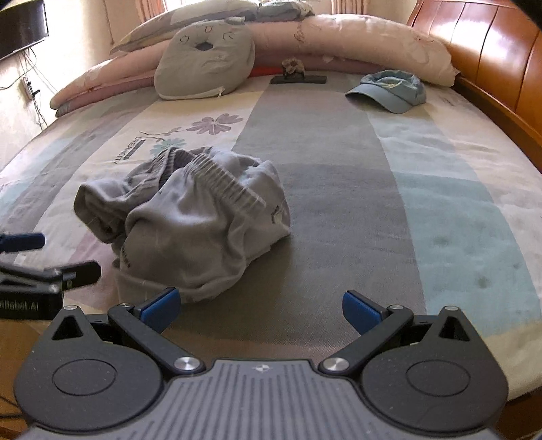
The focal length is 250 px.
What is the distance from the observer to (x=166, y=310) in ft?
0.349

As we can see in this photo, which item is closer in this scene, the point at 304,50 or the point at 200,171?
the point at 200,171

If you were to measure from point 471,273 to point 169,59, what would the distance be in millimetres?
895

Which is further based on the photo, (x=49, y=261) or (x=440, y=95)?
(x=440, y=95)

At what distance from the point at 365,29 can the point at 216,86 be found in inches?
22.28

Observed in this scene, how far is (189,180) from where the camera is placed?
7.45 inches

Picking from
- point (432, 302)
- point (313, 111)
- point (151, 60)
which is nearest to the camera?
point (432, 302)

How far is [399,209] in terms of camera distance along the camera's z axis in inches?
10.64

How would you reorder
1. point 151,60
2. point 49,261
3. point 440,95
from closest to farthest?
point 49,261, point 440,95, point 151,60

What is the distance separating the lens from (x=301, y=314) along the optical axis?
7.99 inches

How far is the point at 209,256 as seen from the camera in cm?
17.7

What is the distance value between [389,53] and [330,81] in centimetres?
26.6

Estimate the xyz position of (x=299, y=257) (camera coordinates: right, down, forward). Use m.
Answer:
(0.035, 0.024, 0.241)

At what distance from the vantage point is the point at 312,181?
0.310 meters

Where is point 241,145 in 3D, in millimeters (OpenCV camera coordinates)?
(-37, -142, 394)

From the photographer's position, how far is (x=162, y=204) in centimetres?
16.9

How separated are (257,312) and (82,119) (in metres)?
1.025

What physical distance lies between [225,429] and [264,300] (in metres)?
0.180

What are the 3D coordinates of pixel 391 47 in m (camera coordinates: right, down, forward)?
(0.428, -0.619, 0.591)

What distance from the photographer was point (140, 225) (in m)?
0.175

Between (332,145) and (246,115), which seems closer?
(332,145)

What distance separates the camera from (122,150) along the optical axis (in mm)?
454

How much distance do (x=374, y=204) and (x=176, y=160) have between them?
0.223 meters
